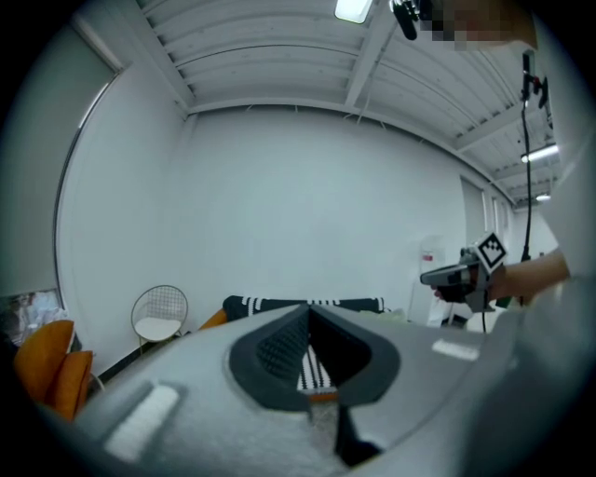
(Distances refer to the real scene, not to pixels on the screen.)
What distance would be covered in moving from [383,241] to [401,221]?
39.1cm

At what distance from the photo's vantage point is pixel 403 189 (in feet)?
5.16

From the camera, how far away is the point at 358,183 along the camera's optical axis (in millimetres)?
1533

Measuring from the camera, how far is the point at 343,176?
1522 millimetres

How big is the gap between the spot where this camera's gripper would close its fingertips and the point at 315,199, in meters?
1.47

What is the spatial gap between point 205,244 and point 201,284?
471 millimetres

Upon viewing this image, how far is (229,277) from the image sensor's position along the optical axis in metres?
1.41

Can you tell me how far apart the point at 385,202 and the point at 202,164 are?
2.29 meters

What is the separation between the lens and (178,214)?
4.417ft

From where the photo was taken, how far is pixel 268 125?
147.4 cm

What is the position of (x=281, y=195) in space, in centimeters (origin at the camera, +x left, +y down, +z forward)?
(23.9, -46.3, 147.1)

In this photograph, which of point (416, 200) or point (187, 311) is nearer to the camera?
point (187, 311)

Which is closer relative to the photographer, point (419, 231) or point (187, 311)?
point (187, 311)

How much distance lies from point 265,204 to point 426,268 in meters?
2.09

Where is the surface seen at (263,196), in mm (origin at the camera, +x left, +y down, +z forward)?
(441, -454, 1455)

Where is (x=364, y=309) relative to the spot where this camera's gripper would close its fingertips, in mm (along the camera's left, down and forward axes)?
(-678, 760, 1307)

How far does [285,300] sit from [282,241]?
0.63m

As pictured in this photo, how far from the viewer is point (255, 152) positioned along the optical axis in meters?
1.46

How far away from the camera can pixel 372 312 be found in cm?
140.0

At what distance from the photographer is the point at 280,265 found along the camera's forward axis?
145.9 centimetres

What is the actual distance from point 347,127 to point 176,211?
7.959ft

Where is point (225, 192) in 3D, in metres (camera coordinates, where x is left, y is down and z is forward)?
(0.875, -0.512, 1.420)

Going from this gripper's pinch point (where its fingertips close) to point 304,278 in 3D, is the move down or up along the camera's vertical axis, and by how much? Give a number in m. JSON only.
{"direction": "down", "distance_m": 0.378}

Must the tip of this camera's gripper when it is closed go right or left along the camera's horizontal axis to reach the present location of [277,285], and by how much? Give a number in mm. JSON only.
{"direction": "left", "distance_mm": 285}
